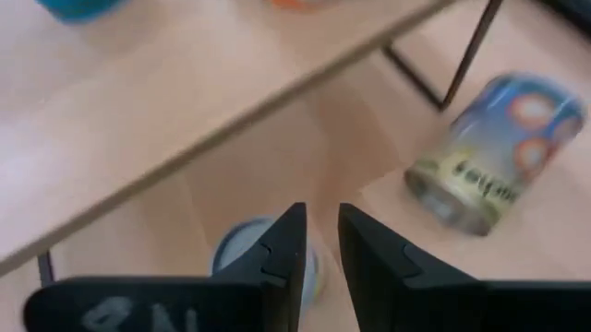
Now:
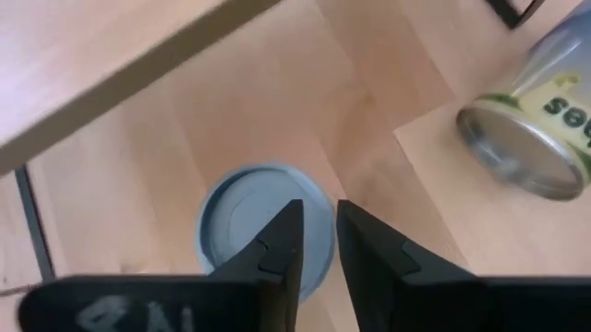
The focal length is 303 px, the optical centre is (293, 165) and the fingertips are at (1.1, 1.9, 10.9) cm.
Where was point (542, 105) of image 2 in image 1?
[452, 168]
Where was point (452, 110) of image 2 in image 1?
[401, 172]
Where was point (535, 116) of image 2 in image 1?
[448, 176]
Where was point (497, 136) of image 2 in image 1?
[434, 190]
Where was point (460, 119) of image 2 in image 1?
[407, 178]
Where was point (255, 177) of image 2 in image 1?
[250, 228]
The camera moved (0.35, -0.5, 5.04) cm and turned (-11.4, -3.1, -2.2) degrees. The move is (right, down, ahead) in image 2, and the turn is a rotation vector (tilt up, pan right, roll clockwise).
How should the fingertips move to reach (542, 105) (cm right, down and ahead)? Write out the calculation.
In image 1: (452, 168)
Lens distortion: small
Corrected for the turn = (452, 168) rotated by (11.4, 3.1, 2.2) degrees = (477, 113)
Disparity in x = 477 - 542 = -65 px
Pixels from centre = 477 - 293 = 184 px
Depth = (focal length * move right - pixels from centre * move ahead) / disparity = (303 * 0.35 - 184 * 5.04) / (-65) = (106.05 - 927.36) / (-65) = -821.31 / (-65) = 12.6 cm
Right of the camera = (x - centre x) * depth / focal length = (542 - 293) * 12.6 / 303 = 10.4 cm
Down from the camera = (y - centre y) * depth / focal length = (105 - 165) * 12.6 / 303 = -2.5 cm
Offset = (right, down, depth) - fingertips = (10.4, -2.5, 12.6) - (1.1, 1.9, 10.9) = (9.3, -4.4, 1.7) cm
If I closed now, would that point be between the fingertips? no
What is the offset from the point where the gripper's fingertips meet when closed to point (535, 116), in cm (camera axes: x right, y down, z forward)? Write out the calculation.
In image 1: (448, 176)
Lens distortion: small
Corrected for the turn = (448, 176) rotated by (11.4, 3.1, 2.2) degrees = (472, 121)
Disparity in x = 472 - 535 = -63 px
Pixels from centre = 472 - 293 = 179 px
Depth = (focal length * move right - pixels from centre * move ahead) / disparity = (303 * 0.35 - 179 * 5.04) / (-63) = (106.05 - 902.16) / (-63) = -796.11 / (-63) = 12.6 cm
Right of the camera ~ 10.2 cm
Down from the camera ~ -2.1 cm
Offset = (right, down, depth) - fingertips = (10.2, -2.1, 12.6) - (1.1, 1.9, 10.9) = (9.1, -4.0, 1.7) cm
If I closed now, would that point be between the fingertips? no
